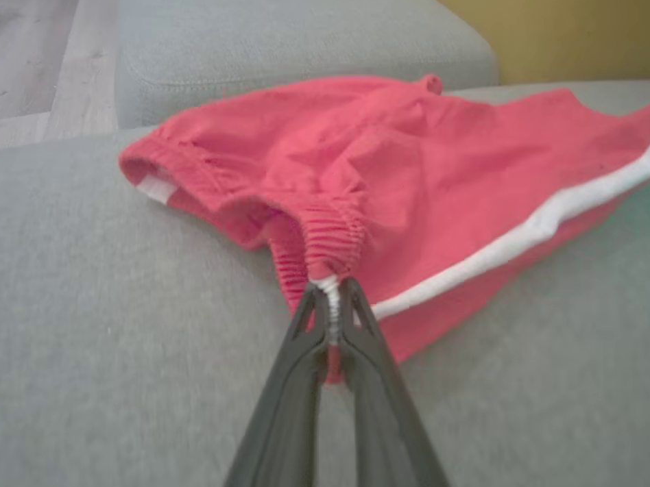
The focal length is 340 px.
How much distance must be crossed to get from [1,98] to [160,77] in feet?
3.062

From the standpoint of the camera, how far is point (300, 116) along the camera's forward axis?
244 millimetres

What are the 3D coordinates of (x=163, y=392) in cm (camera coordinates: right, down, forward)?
(-6.5, 6.0, 13.2)

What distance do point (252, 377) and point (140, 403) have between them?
44 mm

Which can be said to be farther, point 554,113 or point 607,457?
point 554,113

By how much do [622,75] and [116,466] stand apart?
78.4 centimetres

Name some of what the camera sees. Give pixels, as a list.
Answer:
- waistband (333,230)

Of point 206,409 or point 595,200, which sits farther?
point 595,200

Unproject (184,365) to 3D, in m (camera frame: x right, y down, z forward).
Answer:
(-0.059, 0.051, 0.139)

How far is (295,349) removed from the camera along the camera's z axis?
0.250 ft

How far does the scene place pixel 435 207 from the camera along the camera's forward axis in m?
0.191

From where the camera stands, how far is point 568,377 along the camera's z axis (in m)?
0.144

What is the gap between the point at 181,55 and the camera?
0.395m

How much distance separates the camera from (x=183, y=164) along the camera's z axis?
0.564ft

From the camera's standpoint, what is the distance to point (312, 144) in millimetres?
210

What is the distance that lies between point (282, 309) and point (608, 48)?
0.632 metres

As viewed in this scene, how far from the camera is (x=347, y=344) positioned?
79 mm

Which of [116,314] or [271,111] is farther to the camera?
[271,111]
